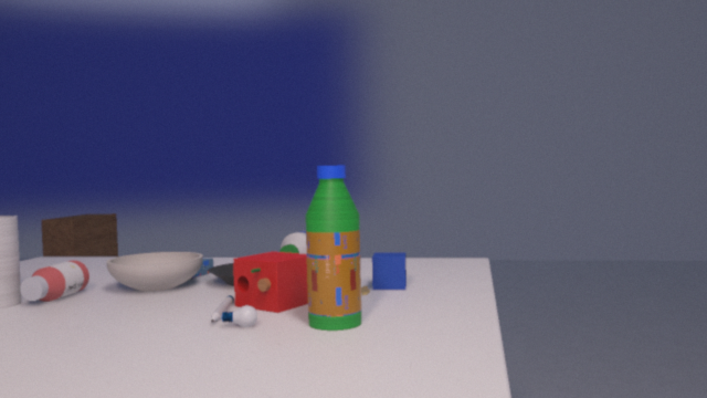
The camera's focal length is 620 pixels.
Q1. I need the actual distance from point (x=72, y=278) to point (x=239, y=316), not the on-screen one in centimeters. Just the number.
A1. 32

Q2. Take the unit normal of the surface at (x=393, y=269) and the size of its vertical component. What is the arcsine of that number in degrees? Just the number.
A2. 0

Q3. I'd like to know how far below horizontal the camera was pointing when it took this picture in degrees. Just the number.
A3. 3

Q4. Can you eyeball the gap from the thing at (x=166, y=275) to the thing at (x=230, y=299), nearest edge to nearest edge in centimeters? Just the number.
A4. 11

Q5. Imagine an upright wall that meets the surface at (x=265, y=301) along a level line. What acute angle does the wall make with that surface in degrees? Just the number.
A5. 0

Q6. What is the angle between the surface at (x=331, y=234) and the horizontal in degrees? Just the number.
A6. 89

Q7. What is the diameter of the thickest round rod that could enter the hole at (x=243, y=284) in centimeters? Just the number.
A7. 2

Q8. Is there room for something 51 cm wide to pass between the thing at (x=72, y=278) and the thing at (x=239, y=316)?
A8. No.

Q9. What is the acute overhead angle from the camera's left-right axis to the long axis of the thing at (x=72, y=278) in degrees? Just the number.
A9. 83

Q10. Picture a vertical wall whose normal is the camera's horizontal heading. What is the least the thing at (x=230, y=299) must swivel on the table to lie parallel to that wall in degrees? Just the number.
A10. 88

